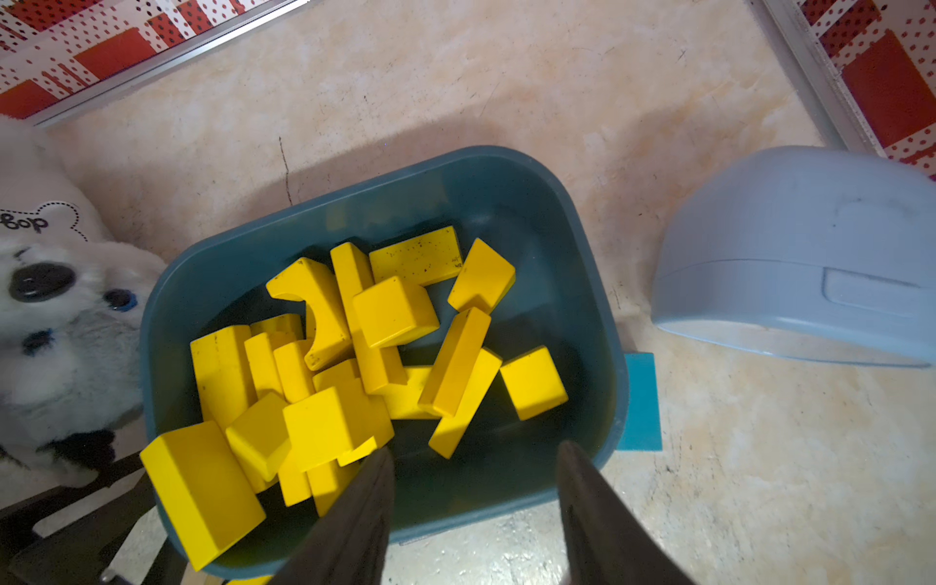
### How much should the end effector move right or left, up or down, and forward or back to get to the plush dog? Reply in plain English.
21.4 cm to the left, 1.0 cm up and 10.2 cm forward, relative to the hand.

### If the end effector travels 2.1 cm straight along where it's pointed, does it stop short of the stray yellow block seen at (196, 476)?
Yep

### How far would the fingers have to move in a straight line to touch the dark teal bin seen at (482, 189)? Reply in plain English.
Distance is 14.7 cm.

### Lateral offset direction of the stray yellow block seen at (196, 476) relative to the TCP: left or right? Reply in plain English.
The answer is left.

### Gripper vs the stray yellow block seen at (196, 476) in the camera picture: move up or move down to point straight at it? Reply in plain English.
Head down to aim at the stray yellow block seen at (196, 476).

